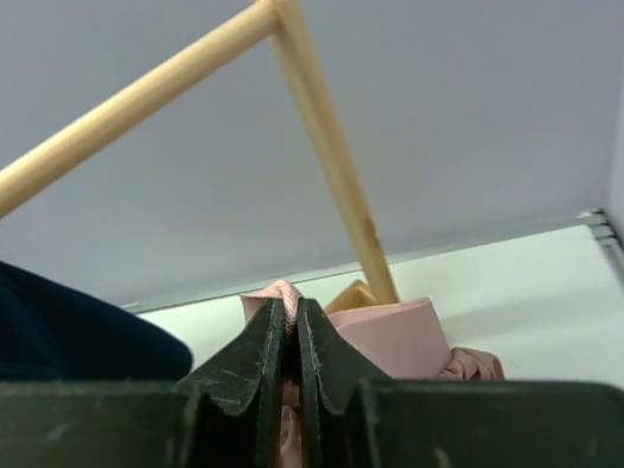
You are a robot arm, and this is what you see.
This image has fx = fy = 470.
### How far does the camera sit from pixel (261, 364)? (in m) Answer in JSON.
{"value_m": 0.090}

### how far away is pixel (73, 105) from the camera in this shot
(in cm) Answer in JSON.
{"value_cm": 71.2}

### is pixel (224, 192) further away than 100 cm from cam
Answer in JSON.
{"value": false}

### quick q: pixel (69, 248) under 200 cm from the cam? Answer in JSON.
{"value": true}

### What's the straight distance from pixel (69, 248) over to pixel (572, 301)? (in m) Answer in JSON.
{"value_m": 0.939}

